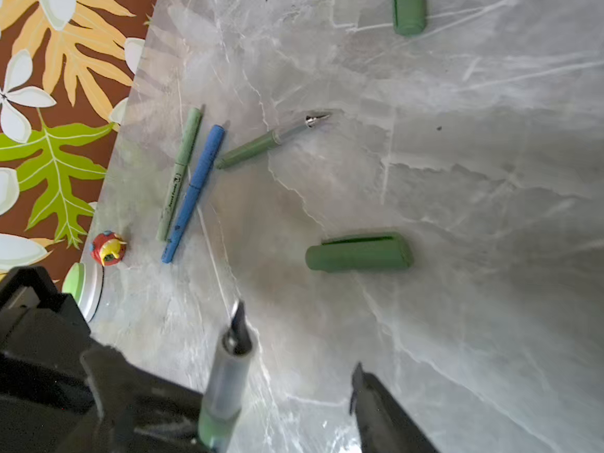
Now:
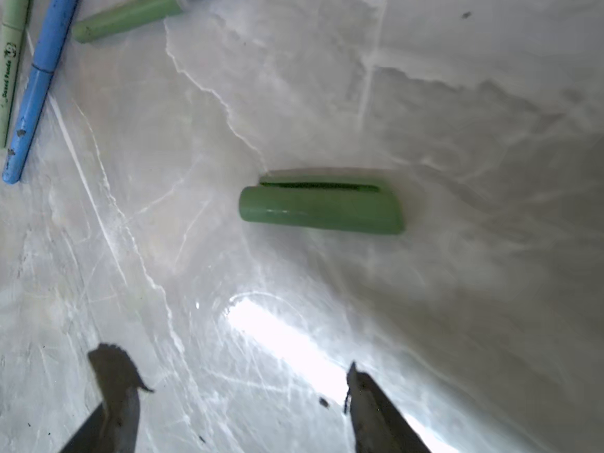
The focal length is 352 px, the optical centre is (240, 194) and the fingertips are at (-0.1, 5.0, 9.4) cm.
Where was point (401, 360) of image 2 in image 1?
[421, 369]
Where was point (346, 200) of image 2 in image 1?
[372, 247]
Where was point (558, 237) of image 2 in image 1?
[514, 261]
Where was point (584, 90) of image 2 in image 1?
[514, 163]
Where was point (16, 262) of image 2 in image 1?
[161, 322]
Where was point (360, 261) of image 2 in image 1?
[388, 294]
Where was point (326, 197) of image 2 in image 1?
[360, 247]
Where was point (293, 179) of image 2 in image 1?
[341, 238]
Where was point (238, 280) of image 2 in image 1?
[309, 316]
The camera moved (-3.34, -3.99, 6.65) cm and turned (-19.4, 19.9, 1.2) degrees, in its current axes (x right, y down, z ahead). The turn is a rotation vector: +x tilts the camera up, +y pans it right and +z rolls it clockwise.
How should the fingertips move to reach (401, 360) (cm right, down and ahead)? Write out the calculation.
Match in image 1: (421, 369)
Lens distortion: small
Without the rotation = (421, 369) rotated by (19.4, -19.9, -1.2) degrees = (277, 225)
Disparity in y = 225 - 360 = -135 px
Pixels from centre = 225 - 194 = 31 px
Depth = (focal length * move down - pixels from centre * move ahead) / disparity = (352 * (-3.99) - 31 * 6.65) / (-135) = (-1404.48 - 206.15) / (-135) = -1610.63 / (-135) = 11.9 cm
Right of the camera ≈ 5.4 cm
Down from the camera ≈ 5.3 cm
Offset = (right, down, depth) - fingertips = (5.4, 5.3, 11.9) - (-0.1, 5.0, 9.4) = (5.5, 0.3, 2.5) cm
If I closed now, would that point be between the fingertips? no
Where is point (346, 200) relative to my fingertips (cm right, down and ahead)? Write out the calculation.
Match in image 1: (372, 247)
Lens distortion: small
Without the rotation = (372, 247) rotated by (19.4, -19.9, -1.2) degrees = (243, 124)
Disparity in x = 243 - 346 = -103 px
Pixels from centre = 243 - 240 = 3 px
Depth = (focal length * move right - pixels from centre * move ahead) / disparity = (352 * (-3.34) - 3 * 6.65) / (-103) = (-1175.68 - 19.95) / (-103) = -1195.63 / (-103) = 11.6 cm
Right of the camera = (x - centre x) * depth / focal length = (346 - 240) * 11.6 / 352 = 3.5 cm
Down from the camera = (y - centre y) * depth / focal length = (200 - 194) * 11.6 / 352 = 0.2 cm
Offset = (right, down, depth) - fingertips = (3.5, 0.2, 11.6) - (-0.1, 5.0, 9.4) = (3.6, -4.8, 2.2) cm
If I closed now, would that point be between the fingertips? no
